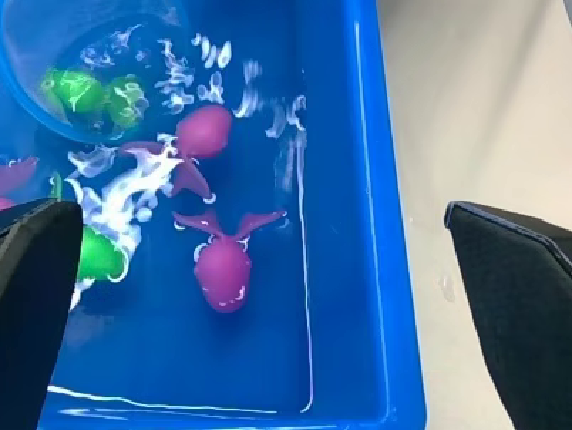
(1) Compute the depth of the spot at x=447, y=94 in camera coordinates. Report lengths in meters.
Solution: 0.277 m.
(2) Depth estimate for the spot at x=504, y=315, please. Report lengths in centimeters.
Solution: 8.7 cm.
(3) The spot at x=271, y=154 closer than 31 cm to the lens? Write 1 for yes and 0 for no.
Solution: 1
